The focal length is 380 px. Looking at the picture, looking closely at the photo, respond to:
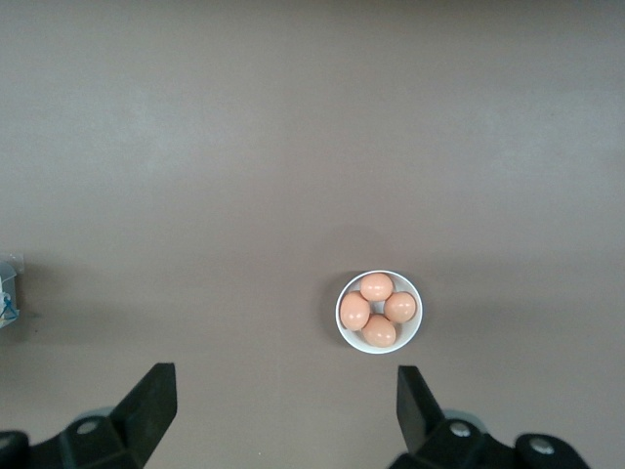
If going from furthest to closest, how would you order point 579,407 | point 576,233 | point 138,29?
1. point 579,407
2. point 576,233
3. point 138,29

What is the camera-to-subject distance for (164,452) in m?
0.59

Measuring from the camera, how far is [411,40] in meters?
0.51

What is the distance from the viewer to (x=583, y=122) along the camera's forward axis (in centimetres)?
52.7

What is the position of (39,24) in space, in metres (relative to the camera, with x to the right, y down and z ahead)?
(-0.368, -0.282, 0.501)

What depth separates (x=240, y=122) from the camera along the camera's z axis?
1.712ft

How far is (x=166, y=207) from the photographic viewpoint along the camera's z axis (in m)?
0.54

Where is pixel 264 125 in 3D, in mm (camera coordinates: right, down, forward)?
(-70, -153, 523)

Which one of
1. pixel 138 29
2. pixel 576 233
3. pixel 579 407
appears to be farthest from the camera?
pixel 579 407

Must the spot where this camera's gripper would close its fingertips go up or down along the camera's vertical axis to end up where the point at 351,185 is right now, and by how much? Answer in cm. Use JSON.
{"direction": "up", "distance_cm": 13.2}

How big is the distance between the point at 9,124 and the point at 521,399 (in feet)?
2.80

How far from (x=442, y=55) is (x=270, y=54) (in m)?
0.23

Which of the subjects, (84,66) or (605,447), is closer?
(84,66)

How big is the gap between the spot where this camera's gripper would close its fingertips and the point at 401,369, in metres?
0.05

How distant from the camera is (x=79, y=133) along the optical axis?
0.52 meters

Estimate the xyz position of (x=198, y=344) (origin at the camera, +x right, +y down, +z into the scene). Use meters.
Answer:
(-0.175, 0.163, 0.567)

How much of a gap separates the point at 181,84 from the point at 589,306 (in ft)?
2.22

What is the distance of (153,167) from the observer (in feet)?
1.74

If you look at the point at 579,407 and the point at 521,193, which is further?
the point at 579,407

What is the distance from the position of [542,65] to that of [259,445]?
0.70 meters

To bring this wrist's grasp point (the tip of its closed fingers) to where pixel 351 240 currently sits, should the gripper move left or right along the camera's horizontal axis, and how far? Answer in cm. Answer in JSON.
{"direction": "right", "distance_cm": 6.3}

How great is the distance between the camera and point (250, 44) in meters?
0.51

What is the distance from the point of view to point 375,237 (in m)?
0.55

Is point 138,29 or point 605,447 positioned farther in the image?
point 605,447

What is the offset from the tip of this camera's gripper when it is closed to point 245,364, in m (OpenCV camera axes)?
(-0.094, 0.136, 0.408)

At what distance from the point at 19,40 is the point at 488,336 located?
782 mm

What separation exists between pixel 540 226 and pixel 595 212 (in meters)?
0.08
